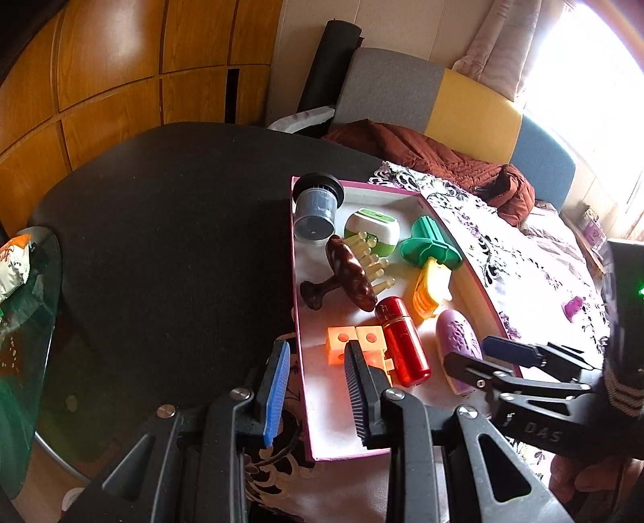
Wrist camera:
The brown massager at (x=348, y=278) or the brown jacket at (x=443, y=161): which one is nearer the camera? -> brown massager
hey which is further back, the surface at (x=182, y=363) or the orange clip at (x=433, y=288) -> orange clip at (x=433, y=288)
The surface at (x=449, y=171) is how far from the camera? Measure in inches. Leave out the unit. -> 25.0
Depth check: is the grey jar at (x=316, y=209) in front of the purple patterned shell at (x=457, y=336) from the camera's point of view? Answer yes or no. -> no
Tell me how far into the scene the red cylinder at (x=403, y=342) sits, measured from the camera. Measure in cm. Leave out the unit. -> 16.9
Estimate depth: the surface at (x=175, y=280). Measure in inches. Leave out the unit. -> 8.0
